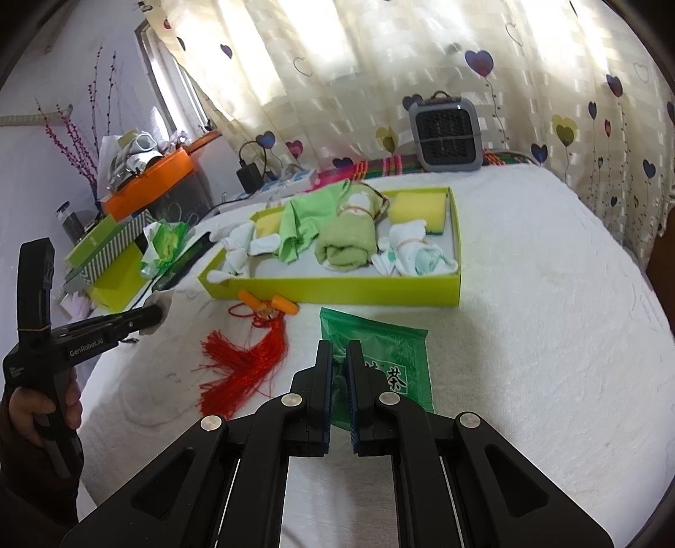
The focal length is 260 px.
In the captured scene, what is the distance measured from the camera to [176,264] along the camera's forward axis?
0.424 meters

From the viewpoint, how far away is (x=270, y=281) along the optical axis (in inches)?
9.09

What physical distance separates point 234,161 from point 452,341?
0.686m

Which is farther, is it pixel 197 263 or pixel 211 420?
pixel 197 263

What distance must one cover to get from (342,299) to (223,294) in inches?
5.93

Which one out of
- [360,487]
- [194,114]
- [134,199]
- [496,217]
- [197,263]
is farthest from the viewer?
[194,114]

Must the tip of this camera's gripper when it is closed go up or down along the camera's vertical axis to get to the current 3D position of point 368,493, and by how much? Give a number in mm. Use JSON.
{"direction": "down", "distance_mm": 82}

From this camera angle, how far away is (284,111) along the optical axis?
505 millimetres

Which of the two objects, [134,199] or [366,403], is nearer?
[366,403]

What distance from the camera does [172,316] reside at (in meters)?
0.312

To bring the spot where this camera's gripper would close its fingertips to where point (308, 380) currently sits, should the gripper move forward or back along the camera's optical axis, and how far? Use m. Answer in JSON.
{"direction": "back", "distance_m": 0.042}

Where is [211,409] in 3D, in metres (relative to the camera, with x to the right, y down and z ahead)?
(-0.105, 0.107, 0.182)

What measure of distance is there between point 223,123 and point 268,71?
0.173 m

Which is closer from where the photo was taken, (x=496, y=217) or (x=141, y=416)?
(x=141, y=416)

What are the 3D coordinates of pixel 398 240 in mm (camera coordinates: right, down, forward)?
(54, -36, 215)

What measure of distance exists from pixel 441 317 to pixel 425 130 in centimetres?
33.8

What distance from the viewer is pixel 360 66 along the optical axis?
1.334 feet

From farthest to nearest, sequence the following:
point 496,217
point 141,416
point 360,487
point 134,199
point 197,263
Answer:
point 134,199 > point 197,263 > point 496,217 > point 141,416 > point 360,487

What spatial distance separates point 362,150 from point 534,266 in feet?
1.552

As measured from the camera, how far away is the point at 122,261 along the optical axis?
1.364 ft

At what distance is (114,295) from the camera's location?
402mm

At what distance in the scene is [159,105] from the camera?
0.500m

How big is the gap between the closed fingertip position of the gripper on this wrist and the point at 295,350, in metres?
0.088

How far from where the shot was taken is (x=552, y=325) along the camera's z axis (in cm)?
14.1

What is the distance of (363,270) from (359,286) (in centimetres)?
4.8

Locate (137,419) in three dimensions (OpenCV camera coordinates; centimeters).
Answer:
(-21.4, 14.8, 18.9)

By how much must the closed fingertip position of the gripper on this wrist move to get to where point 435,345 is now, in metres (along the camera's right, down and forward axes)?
(0.069, 0.008, 0.041)
